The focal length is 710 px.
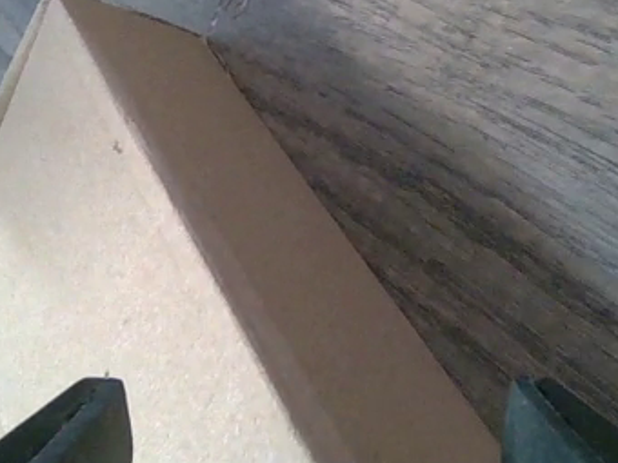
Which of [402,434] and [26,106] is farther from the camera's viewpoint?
[26,106]

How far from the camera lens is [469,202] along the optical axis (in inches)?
5.98

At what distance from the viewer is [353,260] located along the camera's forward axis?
0.548 feet

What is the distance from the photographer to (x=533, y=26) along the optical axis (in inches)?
5.58

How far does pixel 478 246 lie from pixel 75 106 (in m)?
0.10

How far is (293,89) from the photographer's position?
7.49 inches

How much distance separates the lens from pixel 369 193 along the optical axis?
17.1cm

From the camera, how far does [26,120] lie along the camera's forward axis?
0.605 ft

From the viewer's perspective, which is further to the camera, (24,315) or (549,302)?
(24,315)

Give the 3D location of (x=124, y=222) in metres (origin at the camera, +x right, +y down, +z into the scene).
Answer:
(-0.039, -0.002, 0.149)

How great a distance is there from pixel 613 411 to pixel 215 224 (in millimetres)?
81

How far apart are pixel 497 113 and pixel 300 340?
2.47 inches

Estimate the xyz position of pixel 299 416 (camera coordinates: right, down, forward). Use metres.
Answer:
(-0.002, 0.029, 0.115)

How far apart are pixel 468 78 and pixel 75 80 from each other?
0.09 m

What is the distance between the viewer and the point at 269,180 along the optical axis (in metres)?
0.17

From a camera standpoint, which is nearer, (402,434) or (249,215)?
(402,434)

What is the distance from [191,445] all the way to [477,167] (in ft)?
0.26

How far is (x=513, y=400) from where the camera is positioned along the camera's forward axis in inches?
3.72

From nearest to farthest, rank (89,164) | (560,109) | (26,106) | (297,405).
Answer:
(297,405)
(560,109)
(89,164)
(26,106)

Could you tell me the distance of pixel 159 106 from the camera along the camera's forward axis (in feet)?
0.53

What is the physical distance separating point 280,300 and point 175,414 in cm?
2.8

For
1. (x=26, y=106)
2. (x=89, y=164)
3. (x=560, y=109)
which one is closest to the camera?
(x=560, y=109)

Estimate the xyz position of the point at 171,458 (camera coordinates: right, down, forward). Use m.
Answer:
(-0.025, 0.041, 0.134)
